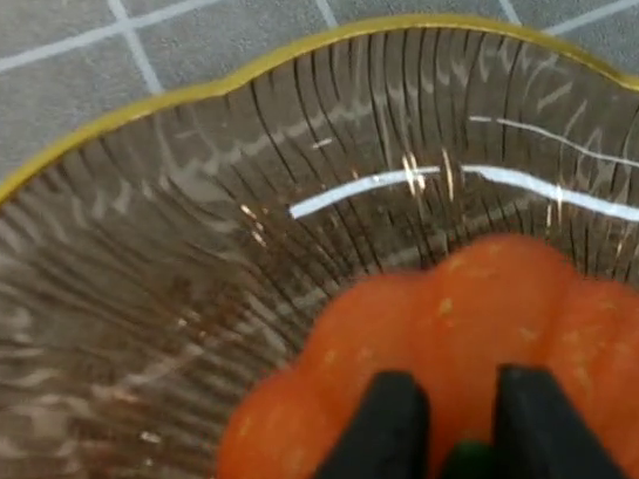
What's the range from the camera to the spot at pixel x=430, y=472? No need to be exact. around 12 cm
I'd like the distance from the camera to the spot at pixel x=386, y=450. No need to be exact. around 10 cm
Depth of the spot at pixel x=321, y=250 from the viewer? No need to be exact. around 25 cm
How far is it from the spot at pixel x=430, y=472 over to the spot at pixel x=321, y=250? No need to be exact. around 13 cm
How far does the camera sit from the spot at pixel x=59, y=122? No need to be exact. around 26 cm
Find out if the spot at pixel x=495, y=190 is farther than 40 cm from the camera nope
